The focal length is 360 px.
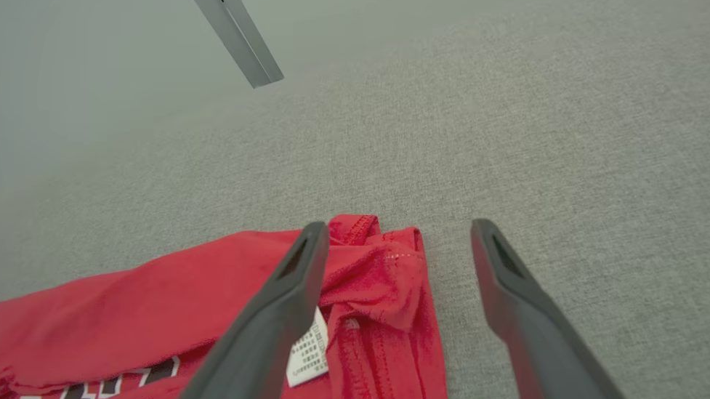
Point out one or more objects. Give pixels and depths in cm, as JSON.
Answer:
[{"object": "garment", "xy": [139, 305], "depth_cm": 22.0}]

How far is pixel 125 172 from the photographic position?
0.388m

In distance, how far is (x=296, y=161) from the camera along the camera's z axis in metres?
0.281

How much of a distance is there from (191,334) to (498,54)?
297 mm

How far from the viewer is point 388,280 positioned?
6.03 inches

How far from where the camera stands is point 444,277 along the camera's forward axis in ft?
0.577

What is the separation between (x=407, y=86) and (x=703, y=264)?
0.757 feet

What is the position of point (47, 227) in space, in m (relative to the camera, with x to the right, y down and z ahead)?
(-0.304, 0.028, 0.370)

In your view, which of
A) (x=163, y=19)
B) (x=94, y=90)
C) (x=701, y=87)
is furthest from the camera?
(x=94, y=90)

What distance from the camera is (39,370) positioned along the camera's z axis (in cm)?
22.4

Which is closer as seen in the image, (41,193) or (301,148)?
(301,148)

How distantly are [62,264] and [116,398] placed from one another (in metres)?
0.170

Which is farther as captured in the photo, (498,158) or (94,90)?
(94,90)

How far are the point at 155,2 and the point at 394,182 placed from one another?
2.222 feet

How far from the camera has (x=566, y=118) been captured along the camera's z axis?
0.699 feet

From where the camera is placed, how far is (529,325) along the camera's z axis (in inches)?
2.87

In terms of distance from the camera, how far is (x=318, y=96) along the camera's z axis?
0.350m

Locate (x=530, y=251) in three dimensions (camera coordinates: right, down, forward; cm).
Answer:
(8.5, 2.5, 16.7)
